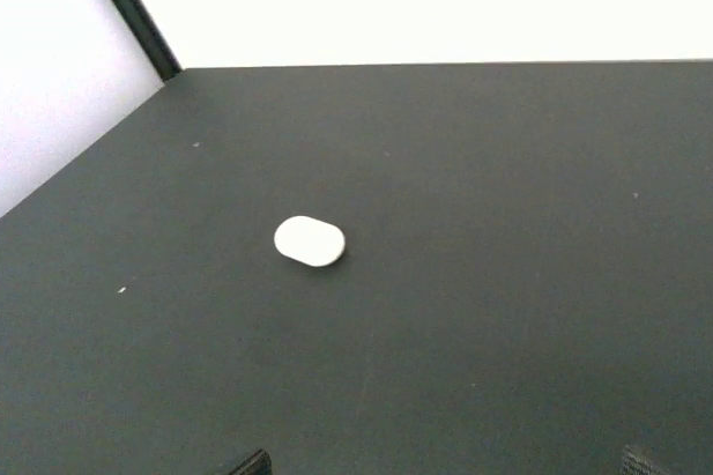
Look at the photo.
The physical width of the small white pill-shaped capsule comes out to 0.038 metres.
